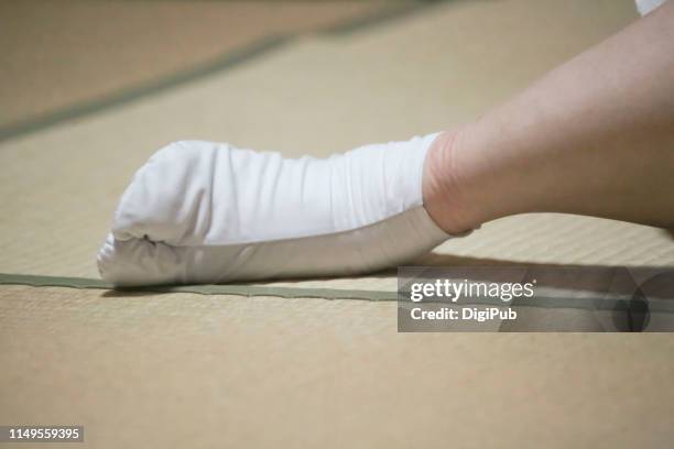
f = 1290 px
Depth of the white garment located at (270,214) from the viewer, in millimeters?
881 millimeters or so.
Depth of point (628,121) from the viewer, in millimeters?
798 millimeters or so.
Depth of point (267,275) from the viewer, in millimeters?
900 millimeters or so.
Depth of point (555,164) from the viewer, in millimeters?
825 millimeters or so.
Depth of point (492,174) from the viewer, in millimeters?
843 millimeters or so.
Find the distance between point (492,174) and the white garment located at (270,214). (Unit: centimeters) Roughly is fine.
They're about 15 centimeters apart.
